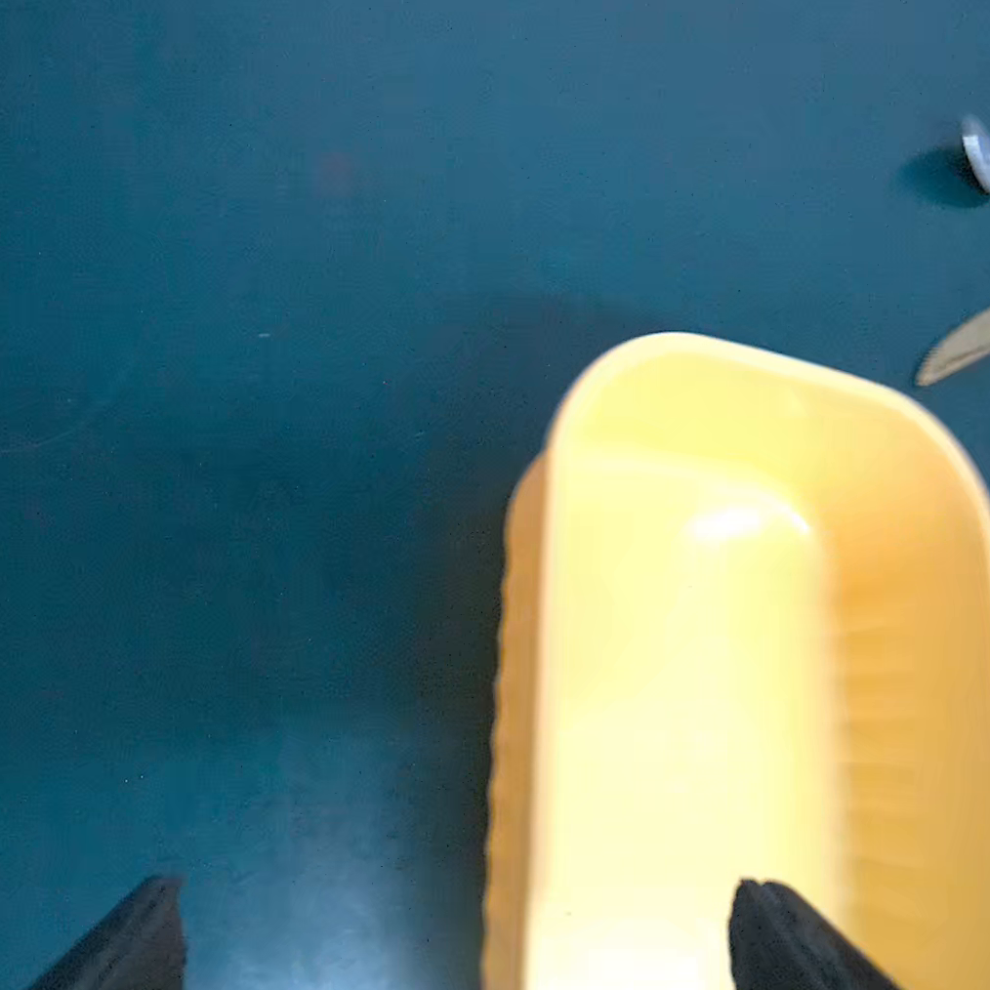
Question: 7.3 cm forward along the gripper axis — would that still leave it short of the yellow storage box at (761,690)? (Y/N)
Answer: Y

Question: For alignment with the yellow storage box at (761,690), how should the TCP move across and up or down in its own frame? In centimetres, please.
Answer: Right 11.1 cm, down 6.8 cm

